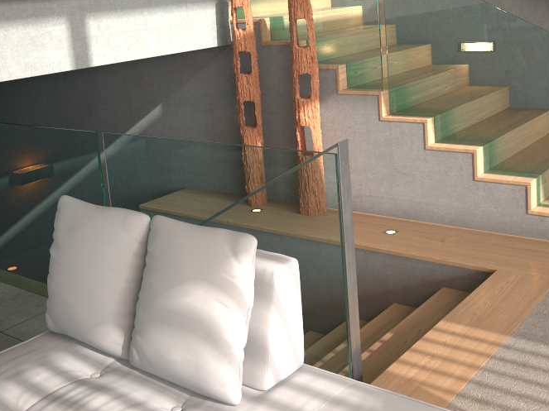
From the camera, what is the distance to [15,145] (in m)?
3.97

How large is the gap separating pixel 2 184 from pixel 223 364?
2.45m

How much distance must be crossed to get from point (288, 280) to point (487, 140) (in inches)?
103

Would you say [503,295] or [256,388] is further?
[503,295]

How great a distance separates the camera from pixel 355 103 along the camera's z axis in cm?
495

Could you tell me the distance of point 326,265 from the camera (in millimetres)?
2838

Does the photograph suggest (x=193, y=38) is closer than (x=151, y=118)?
Yes

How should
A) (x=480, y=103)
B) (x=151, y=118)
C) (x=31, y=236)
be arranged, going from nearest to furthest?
(x=31, y=236), (x=480, y=103), (x=151, y=118)

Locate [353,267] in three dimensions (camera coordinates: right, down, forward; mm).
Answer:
(324, 249, 3059)

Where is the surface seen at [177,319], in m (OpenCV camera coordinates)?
(-0.30, 0.34, 2.29)

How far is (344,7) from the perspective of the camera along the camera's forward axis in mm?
4885

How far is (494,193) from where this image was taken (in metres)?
4.53

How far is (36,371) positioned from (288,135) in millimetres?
3204

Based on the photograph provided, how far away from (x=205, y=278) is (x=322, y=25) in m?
3.20

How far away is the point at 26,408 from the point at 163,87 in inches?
160

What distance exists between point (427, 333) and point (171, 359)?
151 cm

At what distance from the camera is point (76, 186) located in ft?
12.2

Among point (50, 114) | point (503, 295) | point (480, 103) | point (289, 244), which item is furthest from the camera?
point (50, 114)

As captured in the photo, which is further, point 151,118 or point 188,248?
point 151,118

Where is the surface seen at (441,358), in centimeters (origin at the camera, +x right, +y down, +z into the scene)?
(70, 64, 320)

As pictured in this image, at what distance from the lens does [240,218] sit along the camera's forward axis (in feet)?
10.0

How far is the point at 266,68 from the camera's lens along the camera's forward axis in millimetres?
5338

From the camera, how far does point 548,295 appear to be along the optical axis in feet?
12.2
